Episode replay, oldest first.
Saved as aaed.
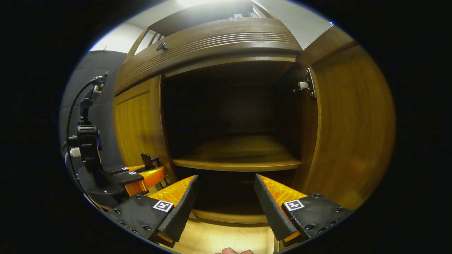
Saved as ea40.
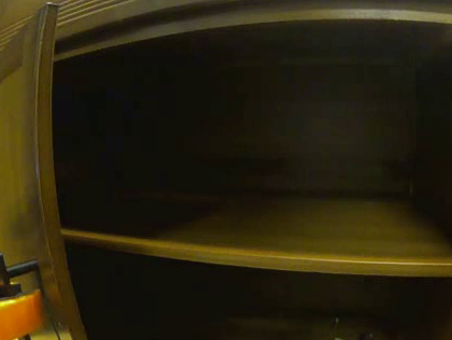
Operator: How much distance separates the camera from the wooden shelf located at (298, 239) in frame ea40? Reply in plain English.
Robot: That's 12.5 inches.
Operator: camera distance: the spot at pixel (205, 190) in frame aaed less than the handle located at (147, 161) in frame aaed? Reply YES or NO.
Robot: NO.
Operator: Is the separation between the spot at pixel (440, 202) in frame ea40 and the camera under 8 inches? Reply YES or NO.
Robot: NO.
